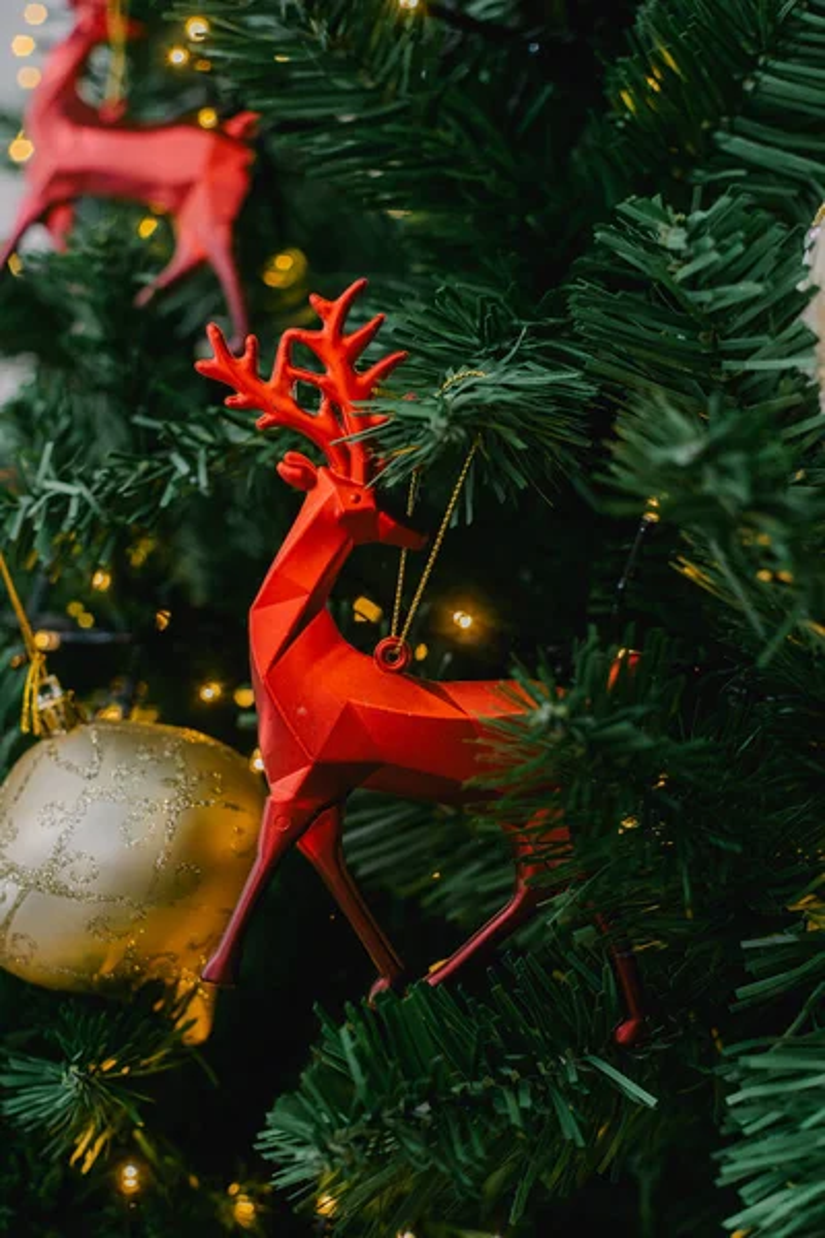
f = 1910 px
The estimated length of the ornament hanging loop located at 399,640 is 59 millimetres.
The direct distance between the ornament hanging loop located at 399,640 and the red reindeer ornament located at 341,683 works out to 14 millimetres.
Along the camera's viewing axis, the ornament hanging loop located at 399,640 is 362 millimetres out.
